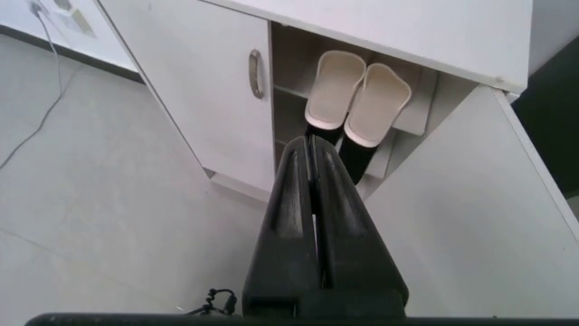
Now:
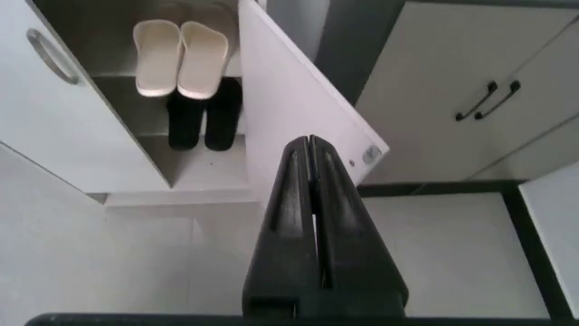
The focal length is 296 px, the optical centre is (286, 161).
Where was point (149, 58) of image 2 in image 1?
[324, 86]
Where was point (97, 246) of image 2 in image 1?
[192, 214]
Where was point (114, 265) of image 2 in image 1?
[200, 238]
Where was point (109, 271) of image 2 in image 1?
[194, 241]
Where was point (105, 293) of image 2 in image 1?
[184, 259]
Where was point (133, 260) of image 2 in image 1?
[216, 240]
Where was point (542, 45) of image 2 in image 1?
out of view
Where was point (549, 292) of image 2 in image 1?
out of view
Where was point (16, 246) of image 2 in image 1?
[135, 187]
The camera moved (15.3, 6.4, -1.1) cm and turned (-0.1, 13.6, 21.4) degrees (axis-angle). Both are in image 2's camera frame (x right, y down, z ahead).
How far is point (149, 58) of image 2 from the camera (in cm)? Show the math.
In image 1: (324, 86)
Lens distortion: small
Corrected for the turn = (324, 86) rotated by (0.1, -13.6, -21.4) degrees = (225, 89)
Disparity in x = 225 - 149 = 76 px
Pixels from centre = 225 - 286 = -61 px
Depth = (focal length * move right - pixels from centre * move ahead) / disparity = (296 * 15.3 - (-61) * (-1.1)) / 76 = (4528.8 - 67.1) / 76 = 4461.7 / 76 = 58.7 cm
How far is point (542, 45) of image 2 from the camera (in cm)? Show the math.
In image 1: out of view, so can't triangulate
Depth ≈ 47.5 cm
